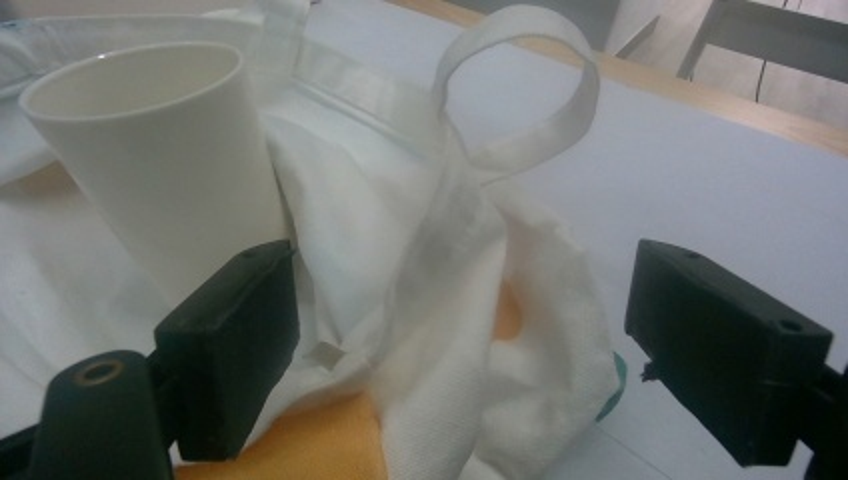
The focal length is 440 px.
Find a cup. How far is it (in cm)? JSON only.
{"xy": [143, 115], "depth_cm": 12.6}
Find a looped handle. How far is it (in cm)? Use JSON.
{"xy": [517, 153], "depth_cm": 23.2}
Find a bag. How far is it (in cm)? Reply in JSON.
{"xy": [391, 169], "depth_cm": 25.4}
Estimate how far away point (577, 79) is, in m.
0.394
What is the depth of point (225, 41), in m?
0.256
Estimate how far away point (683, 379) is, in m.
0.082
